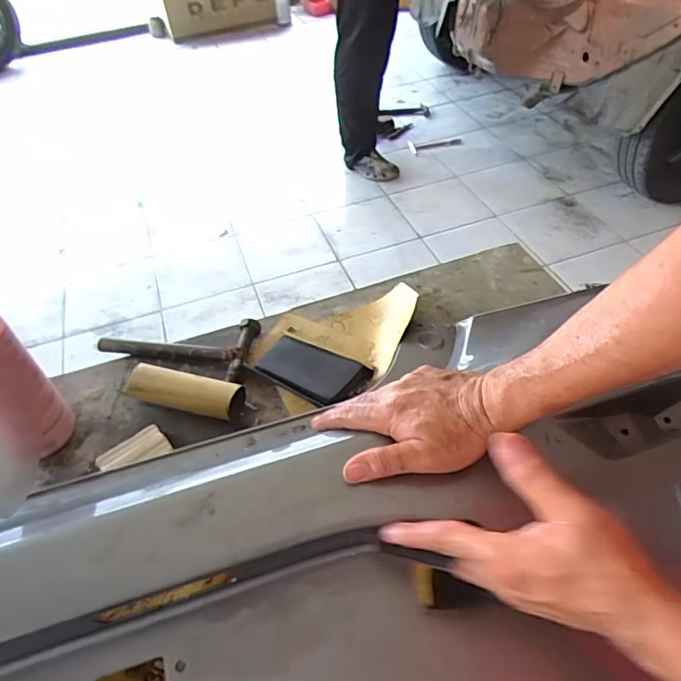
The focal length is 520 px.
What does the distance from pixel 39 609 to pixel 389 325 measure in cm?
47.1

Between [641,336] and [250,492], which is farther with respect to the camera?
[250,492]

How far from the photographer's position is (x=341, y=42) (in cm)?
172.4

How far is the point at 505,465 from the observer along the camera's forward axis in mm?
343

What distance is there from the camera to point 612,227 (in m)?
1.727

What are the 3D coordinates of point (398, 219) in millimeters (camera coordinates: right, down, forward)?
(201, -422, 1826)

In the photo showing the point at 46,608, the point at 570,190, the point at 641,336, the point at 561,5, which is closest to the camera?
the point at 641,336

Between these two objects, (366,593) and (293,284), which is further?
(293,284)

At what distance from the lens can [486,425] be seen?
0.406 meters

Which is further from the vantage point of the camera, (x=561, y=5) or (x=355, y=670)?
(x=561, y=5)

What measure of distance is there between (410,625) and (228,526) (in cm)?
15.9

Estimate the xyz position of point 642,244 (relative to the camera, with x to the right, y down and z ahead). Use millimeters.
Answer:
(972, -309, 1688)

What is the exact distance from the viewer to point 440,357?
619 millimetres

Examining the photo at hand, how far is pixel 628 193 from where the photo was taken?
1.866 metres

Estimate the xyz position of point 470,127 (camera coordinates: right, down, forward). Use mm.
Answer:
(559, -914, 2250)

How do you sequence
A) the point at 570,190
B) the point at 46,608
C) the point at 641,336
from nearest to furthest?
the point at 641,336 < the point at 46,608 < the point at 570,190

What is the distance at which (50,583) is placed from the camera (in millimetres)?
377

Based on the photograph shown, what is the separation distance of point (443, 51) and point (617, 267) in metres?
1.320

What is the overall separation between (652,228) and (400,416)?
1.663 metres

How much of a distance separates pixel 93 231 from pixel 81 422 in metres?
1.287

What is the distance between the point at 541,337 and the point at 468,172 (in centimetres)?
158.1

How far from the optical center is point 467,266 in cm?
77.9

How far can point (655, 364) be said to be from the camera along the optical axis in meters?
0.330
